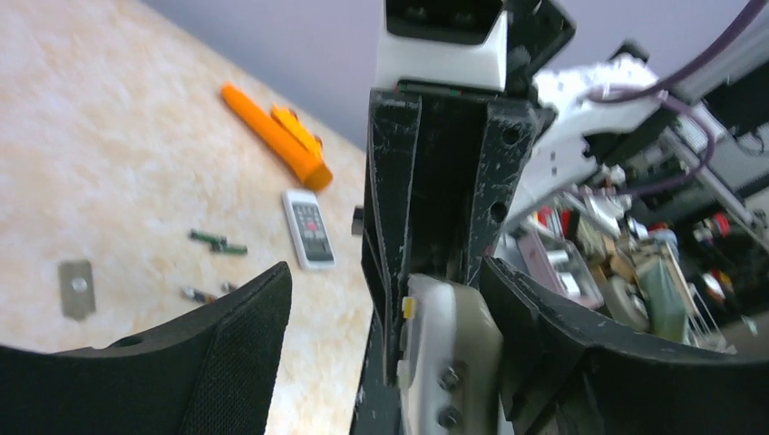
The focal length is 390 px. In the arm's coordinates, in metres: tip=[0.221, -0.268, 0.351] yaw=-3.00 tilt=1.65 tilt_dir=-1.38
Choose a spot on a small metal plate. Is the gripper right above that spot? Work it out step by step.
Small metal plate: pixel (77, 287)
Spot straight below the gripper: below the image
Error right in the image ≈ -0.150 m
Error up in the image ≈ 0.124 m
Image right, in the arm's axes = (cos(yaw), sin(yaw)) = (cos(-3.00), sin(-3.00)) = (-0.990, -0.141)
Image up, in the arm's axes = (-sin(yaw), cos(yaw)) = (0.141, -0.990)
Move = error right × image right + error up × image up = -0.150 × (-0.990, -0.141) + 0.124 × (0.141, -0.990) = (0.166, -0.102) m
Goal = tip + move = (0.221, -0.268) + (0.166, -0.102) = (0.387, -0.370) m
Distance to move = √(0.166² + (-0.102)²) = 0.195 m
Lined up (within 0.02 m)? 0.195 ≥ 0.02, so no
